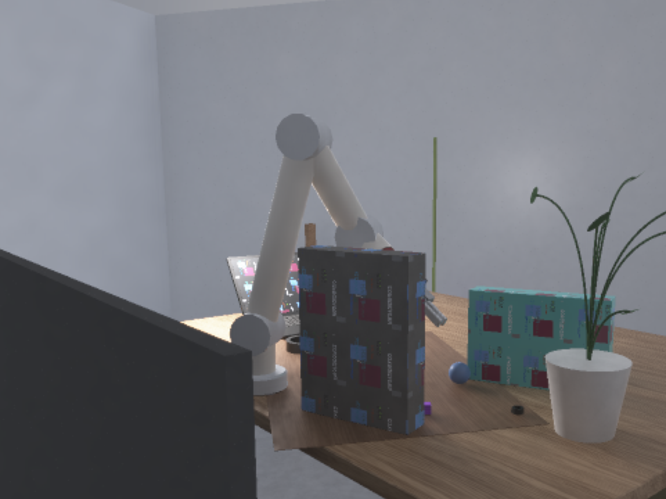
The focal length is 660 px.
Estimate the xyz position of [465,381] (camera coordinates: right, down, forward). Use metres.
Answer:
(0.258, 0.259, 1.254)

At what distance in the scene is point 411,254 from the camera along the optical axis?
100.8 cm

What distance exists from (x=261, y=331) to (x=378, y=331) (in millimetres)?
274

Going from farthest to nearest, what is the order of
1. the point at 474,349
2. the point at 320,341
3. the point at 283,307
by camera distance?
the point at 283,307 > the point at 474,349 > the point at 320,341

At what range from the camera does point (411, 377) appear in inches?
39.97

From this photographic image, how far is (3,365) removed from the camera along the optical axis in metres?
1.11

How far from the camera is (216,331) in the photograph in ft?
5.78

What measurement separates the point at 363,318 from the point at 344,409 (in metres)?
0.17

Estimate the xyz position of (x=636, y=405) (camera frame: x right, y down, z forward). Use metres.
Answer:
(0.540, 0.279, 1.115)

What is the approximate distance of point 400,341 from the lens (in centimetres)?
100.7

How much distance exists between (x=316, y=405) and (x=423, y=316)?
0.25 metres

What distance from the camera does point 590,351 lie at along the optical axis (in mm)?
987

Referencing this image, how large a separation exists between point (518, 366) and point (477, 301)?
14.9 centimetres

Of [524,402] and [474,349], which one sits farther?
[474,349]

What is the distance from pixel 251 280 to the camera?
74.57 inches

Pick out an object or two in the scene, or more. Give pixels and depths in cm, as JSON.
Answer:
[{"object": "box", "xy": [528, 331], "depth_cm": 121.8}]

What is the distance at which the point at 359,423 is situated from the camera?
107.0 cm
